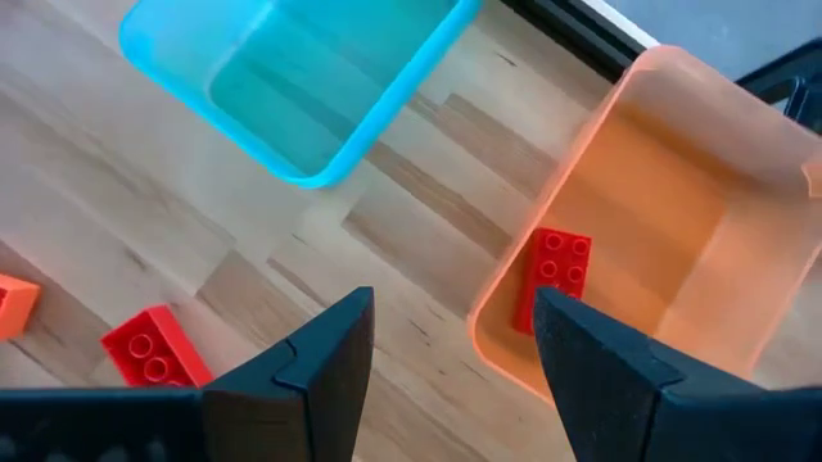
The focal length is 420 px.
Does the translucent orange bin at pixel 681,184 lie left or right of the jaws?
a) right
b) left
a) right

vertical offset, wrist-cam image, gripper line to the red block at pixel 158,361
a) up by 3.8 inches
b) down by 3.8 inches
b) down by 3.8 inches

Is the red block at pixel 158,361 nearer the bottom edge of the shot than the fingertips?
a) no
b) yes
b) yes

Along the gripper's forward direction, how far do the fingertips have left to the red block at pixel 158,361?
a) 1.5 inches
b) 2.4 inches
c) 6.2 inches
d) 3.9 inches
d) 3.9 inches

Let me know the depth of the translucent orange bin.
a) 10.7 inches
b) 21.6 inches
a) 10.7 inches

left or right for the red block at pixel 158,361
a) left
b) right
a) left

